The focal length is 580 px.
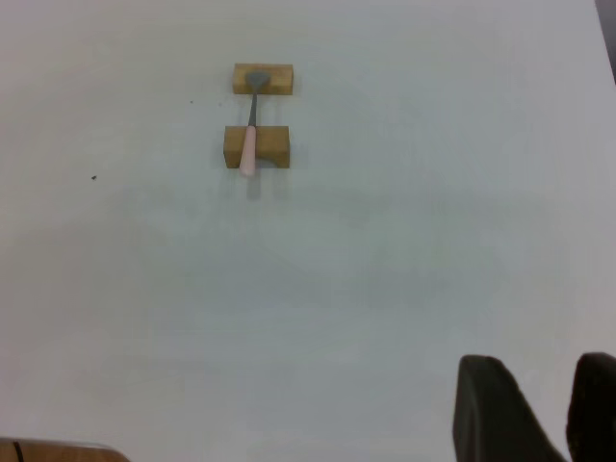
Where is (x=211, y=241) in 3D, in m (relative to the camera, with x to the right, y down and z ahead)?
(-0.083, 0.005, 0.530)

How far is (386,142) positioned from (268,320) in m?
0.222

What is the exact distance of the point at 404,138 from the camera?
592mm

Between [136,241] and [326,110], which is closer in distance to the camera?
[136,241]

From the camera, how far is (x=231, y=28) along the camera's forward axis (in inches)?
26.08

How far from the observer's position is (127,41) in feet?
2.129

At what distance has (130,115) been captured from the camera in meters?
0.599

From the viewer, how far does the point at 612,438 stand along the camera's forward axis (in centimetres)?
11.3

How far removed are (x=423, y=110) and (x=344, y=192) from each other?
0.134m

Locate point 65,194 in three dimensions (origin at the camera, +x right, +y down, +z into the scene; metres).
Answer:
(-0.221, -0.038, 0.550)

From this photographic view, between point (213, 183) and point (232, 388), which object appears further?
point (213, 183)

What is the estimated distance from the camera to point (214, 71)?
631 millimetres

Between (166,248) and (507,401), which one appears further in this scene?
(166,248)

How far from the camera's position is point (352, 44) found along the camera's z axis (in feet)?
2.147

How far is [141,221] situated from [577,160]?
425 mm

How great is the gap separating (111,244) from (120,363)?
0.111 m

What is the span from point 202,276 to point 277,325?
0.080m

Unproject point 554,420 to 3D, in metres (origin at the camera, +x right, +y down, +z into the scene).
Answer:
(0.196, 0.143, 0.459)

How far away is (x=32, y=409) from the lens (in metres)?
0.455

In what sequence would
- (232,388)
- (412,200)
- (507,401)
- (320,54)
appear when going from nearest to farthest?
(507,401), (232,388), (412,200), (320,54)

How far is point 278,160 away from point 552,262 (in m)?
0.267

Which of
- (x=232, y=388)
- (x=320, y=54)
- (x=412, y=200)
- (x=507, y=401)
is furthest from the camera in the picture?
(x=320, y=54)

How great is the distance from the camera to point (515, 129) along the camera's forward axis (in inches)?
23.60
